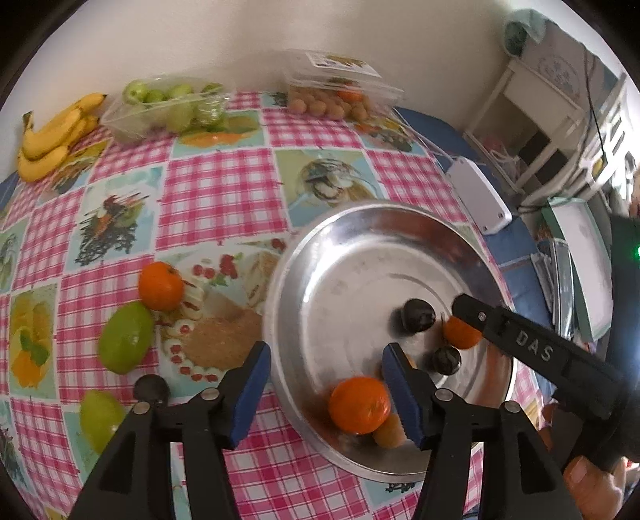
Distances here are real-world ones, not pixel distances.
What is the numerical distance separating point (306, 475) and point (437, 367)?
0.131 m

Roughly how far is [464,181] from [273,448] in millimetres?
383

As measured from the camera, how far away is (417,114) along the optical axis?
417mm

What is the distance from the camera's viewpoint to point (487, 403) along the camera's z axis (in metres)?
0.165

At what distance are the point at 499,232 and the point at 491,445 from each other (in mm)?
350

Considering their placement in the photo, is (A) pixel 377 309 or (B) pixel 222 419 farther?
(A) pixel 377 309

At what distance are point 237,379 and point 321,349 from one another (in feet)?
0.317

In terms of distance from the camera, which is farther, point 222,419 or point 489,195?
point 489,195

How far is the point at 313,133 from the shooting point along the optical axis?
0.915ft

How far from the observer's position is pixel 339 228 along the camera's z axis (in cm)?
19.6

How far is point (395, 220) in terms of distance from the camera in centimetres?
21.7

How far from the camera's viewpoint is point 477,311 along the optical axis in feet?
0.468

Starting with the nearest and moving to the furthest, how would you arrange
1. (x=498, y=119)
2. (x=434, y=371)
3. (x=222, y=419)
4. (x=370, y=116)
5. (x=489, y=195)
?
(x=222, y=419), (x=434, y=371), (x=489, y=195), (x=370, y=116), (x=498, y=119)

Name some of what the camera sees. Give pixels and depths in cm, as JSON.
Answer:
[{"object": "round steel bowl", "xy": [360, 240], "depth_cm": 21.6}, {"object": "dark plum", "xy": [151, 389], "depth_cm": 11.8}, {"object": "checked tablecloth", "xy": [224, 184], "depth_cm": 21.7}, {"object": "green mango-shaped fruit", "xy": [126, 338], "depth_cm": 11.7}, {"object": "small tan fruit", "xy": [390, 432], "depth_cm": 14.1}, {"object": "smooth orange mandarin", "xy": [359, 405], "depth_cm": 13.3}]

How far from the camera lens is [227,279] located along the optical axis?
18.1 cm

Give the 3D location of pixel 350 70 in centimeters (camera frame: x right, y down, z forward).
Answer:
(3.6, -29.6, 24.9)

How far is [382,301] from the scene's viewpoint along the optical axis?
0.672ft

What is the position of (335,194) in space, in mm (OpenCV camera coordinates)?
(12, -90, 243)
